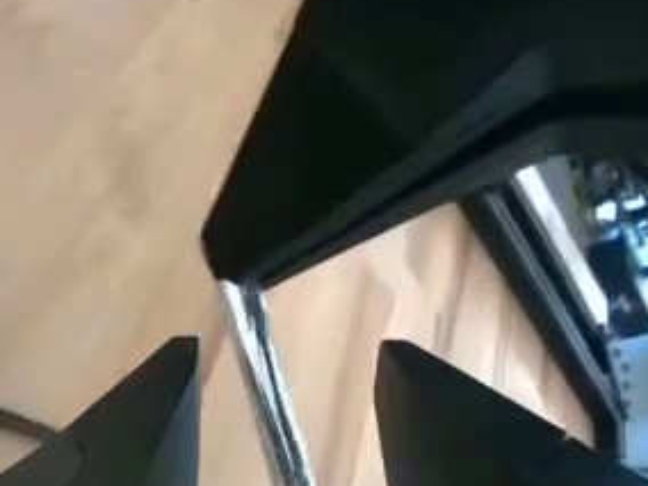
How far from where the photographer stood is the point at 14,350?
0.197 metres

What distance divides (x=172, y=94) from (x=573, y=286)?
1.440 ft

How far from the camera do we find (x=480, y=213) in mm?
517

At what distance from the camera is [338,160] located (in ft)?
0.347

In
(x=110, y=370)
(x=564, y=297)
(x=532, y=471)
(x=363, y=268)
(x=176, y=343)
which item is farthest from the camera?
(x=564, y=297)

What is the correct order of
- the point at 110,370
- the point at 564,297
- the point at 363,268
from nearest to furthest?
the point at 110,370
the point at 363,268
the point at 564,297

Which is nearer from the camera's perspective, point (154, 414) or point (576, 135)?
point (154, 414)

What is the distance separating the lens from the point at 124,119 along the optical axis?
0.263 metres

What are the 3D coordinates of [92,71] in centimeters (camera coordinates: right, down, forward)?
(-8.2, -6.0, 25.7)

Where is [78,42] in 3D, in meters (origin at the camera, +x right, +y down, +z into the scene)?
(-0.087, -0.071, 0.255)

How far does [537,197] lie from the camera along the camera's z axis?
0.666m

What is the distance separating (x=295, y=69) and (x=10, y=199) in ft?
0.453

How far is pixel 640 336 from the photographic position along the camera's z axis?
4.516 meters

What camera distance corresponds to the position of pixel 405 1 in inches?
3.96

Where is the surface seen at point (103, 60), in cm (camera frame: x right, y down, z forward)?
(-8.0, -6.6, 26.3)

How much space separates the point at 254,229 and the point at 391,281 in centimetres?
29.4

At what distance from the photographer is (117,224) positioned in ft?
0.802

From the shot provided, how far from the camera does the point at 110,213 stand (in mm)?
244

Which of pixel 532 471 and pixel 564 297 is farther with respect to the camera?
pixel 564 297

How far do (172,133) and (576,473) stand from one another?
23.7 cm

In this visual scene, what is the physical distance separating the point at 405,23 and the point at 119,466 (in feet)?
0.221

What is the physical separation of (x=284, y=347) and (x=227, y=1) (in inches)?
6.42

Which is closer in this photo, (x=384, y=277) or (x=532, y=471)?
(x=532, y=471)
